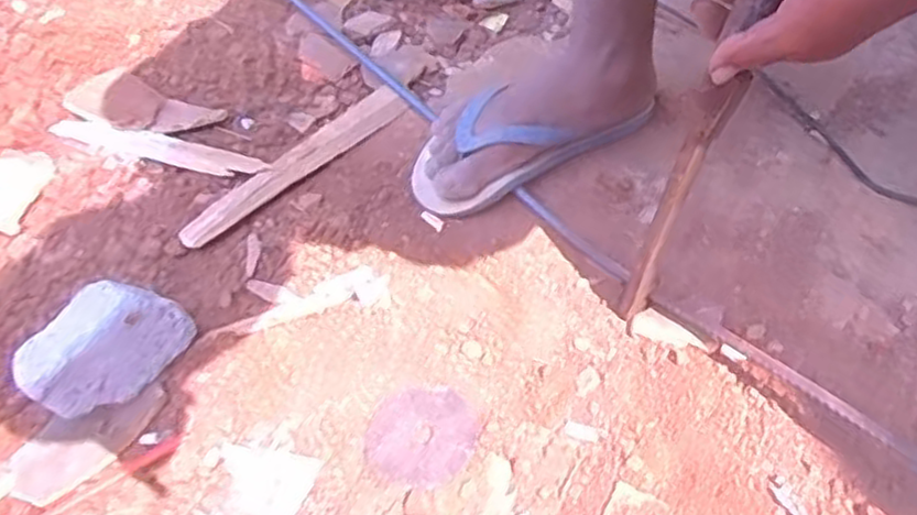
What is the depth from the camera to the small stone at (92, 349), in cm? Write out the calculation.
Opposite edges: (41, 406), (159, 294)
Real size parallel to the image plane ≈ 11.4 cm
Apparent size = √((159 − 41)² + (406 − 294)²) = 163 px
Focal length ≈ 780 px
Depth = focal length × real size ÷ apparent size = 780 × 11.4 ÷ 163 = 54.6 cm
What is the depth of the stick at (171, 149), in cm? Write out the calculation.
Opposite edges: (53, 125), (261, 170)
Real size parallel to the image plane ≈ 20.6 cm
Apparent size = √((261 − 53)² + (170 − 125)²) = 213 px
Depth = focal length × real size ÷ apparent size = 780 × 20.6 ÷ 213 = 75.4 cm
